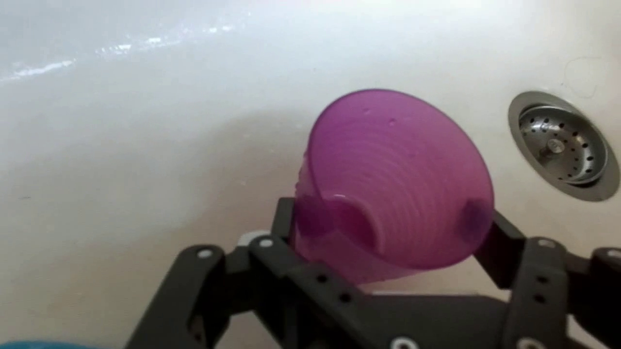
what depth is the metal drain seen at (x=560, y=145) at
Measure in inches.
~12.5 inches.
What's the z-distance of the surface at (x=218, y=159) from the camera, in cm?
~20.7 centimetres.
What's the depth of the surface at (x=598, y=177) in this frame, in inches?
~11.9 inches.
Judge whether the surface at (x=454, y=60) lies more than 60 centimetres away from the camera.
No.
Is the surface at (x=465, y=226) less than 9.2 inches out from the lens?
Yes.
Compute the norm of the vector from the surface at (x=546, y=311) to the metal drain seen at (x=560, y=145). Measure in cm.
~29.7 centimetres.
